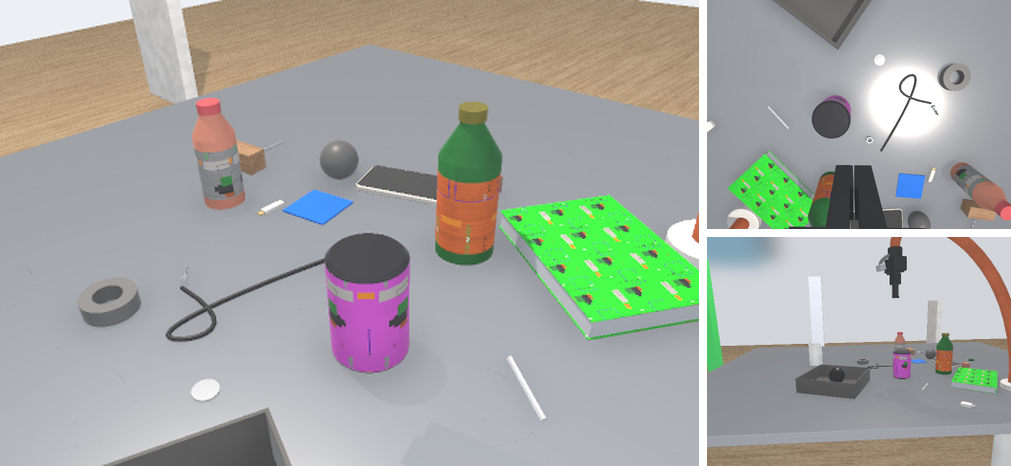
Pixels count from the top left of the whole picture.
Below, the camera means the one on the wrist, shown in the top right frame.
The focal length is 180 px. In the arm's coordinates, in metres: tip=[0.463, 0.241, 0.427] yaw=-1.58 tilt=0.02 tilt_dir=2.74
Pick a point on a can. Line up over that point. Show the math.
Can: at (832, 117)
Spot straight below the gripper: (852, 104)
Gap right in the picture ~ -0.037 m
Gap up in the picture ~ -0.007 m
Picture right, in the arm's axes = (cos(yaw), sin(yaw)) = (cos(-1.58), sin(-1.58)) = (-0.009, -1.000)
Picture up, in the arm's axes = (-sin(yaw), cos(yaw)) = (1.000, -0.009)
Move = gap right * picture right + gap up * picture up = -0.037 * (-0.009, -1.000) + (-0.007) * (1.000, -0.009) = (-0.007, 0.037) m
Goal = tip + move = (0.463, 0.241) + (-0.007, 0.037) = (0.456, 0.278) m
Distance to move = sqrt((-0.007)**2 + 0.037**2) = 0.038 m
Lined up already (within 0.02 m)? 0.038 >= 0.02, so no
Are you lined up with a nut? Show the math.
Nut: at (870, 141)
Spot straight below the gripper: (852, 104)
Gap right in the picture ~ 0.047 m
Gap up in the picture ~ -0.092 m
Picture right, in the arm's axes = (cos(yaw), sin(yaw)) = (cos(-1.58), sin(-1.58)) = (-0.009, -1.000)
Picture up, in the arm's axes = (-sin(yaw), cos(yaw)) = (1.000, -0.009)
Move = gap right * picture right + gap up * picture up = 0.047 * (-0.009, -1.000) + (-0.092) * (1.000, -0.009) = (-0.092, -0.046) m
Goal = tip + move = (0.463, 0.241) + (-0.092, -0.046) = (0.371, 0.195) m
Distance to move = sqrt((-0.092)**2 + (-0.046)**2) = 0.103 m
Lined up (within 0.02 m)? 0.103 >= 0.02, so no
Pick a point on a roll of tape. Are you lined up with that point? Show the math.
Roll of tape: at (962, 79)
Spot straight below the gripper: (852, 104)
Gap right in the picture ~ 0.250 m
Gap up in the picture ~ 0.061 m
Picture right, in the arm's axes = (cos(yaw), sin(yaw)) = (cos(-1.58), sin(-1.58)) = (-0.009, -1.000)
Picture up, in the arm's axes = (-sin(yaw), cos(yaw)) = (1.000, -0.009)
Move = gap right * picture right + gap up * picture up = 0.250 * (-0.009, -1.000) + 0.061 * (1.000, -0.009) = (0.059, -0.251) m
Goal = tip + move = (0.463, 0.241) + (0.059, -0.251) = (0.522, -0.010) m
Distance to move = sqrt(0.059**2 + (-0.251)**2) = 0.258 m
Lined up (within 0.02 m)? 0.258 >= 0.02, so no
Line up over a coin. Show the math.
Coin: at (879, 59)
Spot straight below the gripper: (852, 104)
Gap right in the picture ~ 0.063 m
Gap up in the picture ~ 0.106 m
Picture right, in the arm's axes = (cos(yaw), sin(yaw)) = (cos(-1.58), sin(-1.58)) = (-0.009, -1.000)
Picture up, in the arm's axes = (-sin(yaw), cos(yaw)) = (1.000, -0.009)
Move = gap right * picture right + gap up * picture up = 0.063 * (-0.009, -1.000) + 0.106 * (1.000, -0.009) = (0.105, -0.064) m
Goal = tip + move = (0.463, 0.241) + (0.105, -0.064) = (0.568, 0.177) m
Distance to move = sqrt(0.105**2 + (-0.064)**2) = 0.123 m
Lined up already (within 0.02 m)? 0.123 >= 0.02, so no
